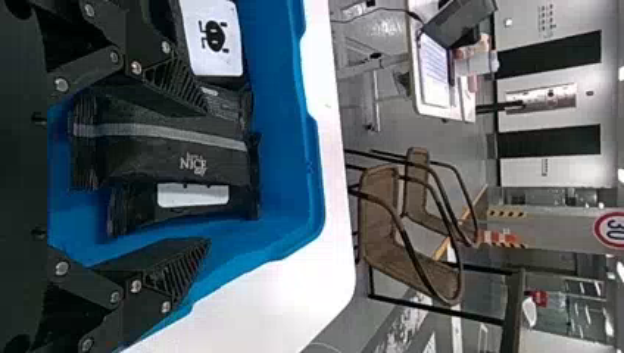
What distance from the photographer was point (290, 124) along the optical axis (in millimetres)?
322

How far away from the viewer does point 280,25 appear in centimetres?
31.0

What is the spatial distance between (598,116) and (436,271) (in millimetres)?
8942

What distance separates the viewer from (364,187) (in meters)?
1.281

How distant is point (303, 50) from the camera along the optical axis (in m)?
0.442

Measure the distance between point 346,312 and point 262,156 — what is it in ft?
6.466

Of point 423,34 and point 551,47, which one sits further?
point 551,47

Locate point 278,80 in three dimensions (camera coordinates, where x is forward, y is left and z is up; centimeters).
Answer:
(32.0, 3.8, 9.5)

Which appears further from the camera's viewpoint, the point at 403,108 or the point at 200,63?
the point at 403,108

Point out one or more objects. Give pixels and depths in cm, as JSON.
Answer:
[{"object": "strip package", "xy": [158, 211], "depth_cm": 26.3}, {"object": "striped package", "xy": [150, 158], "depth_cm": 22.7}]

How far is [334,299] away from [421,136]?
3.236 m

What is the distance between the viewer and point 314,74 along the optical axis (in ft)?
1.511

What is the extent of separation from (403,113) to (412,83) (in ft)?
6.797

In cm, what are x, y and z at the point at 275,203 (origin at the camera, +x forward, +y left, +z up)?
(34.3, 4.4, -3.1)

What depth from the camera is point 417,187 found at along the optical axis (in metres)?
1.867

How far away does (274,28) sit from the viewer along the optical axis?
1.029ft

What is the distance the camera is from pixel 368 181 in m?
1.329
